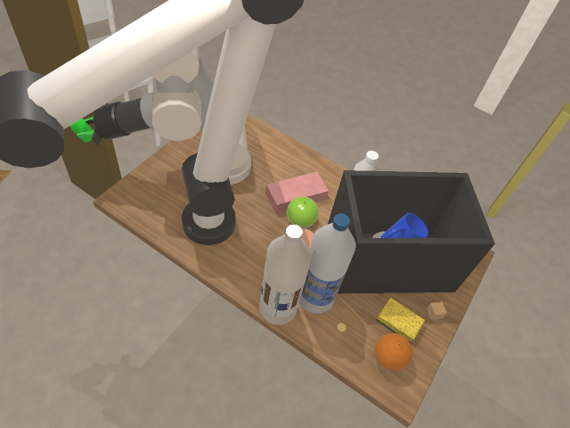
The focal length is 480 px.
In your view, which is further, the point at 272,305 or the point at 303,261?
the point at 272,305

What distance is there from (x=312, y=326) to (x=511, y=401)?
1.381 meters

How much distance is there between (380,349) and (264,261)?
348 mm

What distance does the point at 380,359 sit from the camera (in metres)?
1.026

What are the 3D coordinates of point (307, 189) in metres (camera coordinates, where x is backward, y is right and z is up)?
(-1.294, 0.061, 0.066)

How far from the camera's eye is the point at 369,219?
4.081ft

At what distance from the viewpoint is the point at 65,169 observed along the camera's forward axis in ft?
8.205

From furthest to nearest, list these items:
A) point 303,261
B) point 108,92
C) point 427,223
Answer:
point 427,223 → point 303,261 → point 108,92

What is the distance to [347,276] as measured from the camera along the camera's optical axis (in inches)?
43.11

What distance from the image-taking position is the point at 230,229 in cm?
119.8

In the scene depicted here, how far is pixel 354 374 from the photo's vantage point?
104.5 cm

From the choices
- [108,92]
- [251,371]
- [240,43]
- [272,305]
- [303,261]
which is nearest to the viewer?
[108,92]

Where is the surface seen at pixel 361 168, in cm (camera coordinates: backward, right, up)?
(-121.1, 19.2, 11.3)

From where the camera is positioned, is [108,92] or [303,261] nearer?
[108,92]

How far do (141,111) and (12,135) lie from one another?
402 mm

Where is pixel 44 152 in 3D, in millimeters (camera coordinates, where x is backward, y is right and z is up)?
(-747, -374, 95)

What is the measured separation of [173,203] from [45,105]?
0.567 m

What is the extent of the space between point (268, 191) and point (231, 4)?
620 millimetres

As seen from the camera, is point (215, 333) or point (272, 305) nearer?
point (272, 305)

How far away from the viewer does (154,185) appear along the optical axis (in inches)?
51.03

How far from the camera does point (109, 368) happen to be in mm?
1923

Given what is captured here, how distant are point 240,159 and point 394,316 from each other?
0.551m

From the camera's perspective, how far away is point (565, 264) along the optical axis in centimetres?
247.9
